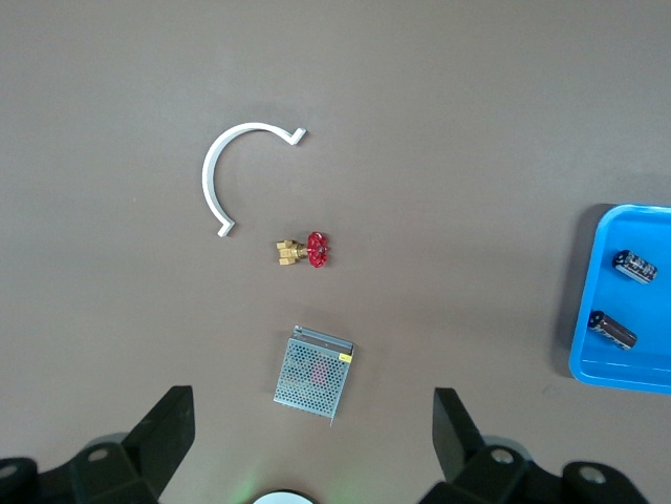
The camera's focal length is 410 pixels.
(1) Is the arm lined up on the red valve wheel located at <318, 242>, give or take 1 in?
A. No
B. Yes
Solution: A
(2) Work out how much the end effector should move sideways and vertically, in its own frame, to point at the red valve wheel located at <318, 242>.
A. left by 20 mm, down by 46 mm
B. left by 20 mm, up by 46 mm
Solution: B
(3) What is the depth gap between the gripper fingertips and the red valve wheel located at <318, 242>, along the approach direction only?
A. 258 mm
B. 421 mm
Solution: B
